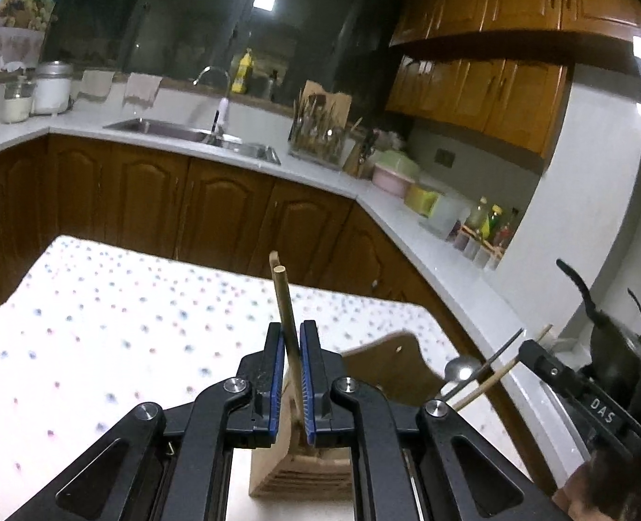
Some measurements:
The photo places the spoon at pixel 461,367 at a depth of 22.2 centimeters.
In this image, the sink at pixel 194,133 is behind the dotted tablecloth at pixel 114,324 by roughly 97.1 centimeters.
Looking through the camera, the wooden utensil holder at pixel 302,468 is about 15.8 centimeters away.
